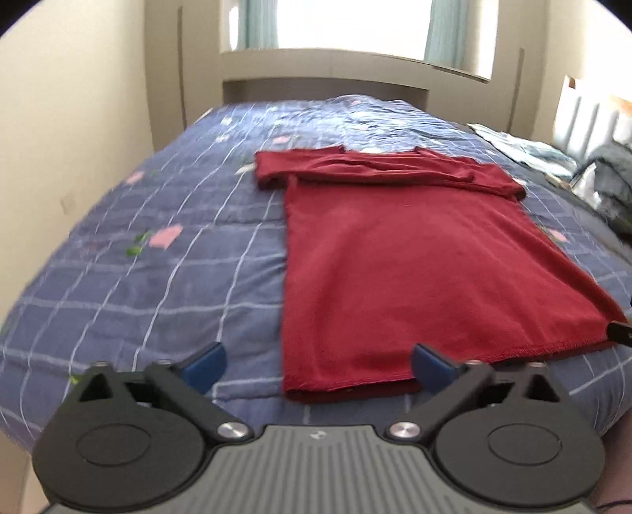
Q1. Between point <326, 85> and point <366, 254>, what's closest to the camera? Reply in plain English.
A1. Point <366, 254> is the nearer one.

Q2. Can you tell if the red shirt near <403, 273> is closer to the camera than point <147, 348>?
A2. No.

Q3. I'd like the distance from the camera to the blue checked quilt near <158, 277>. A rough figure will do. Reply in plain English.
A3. Looks like 270 mm.

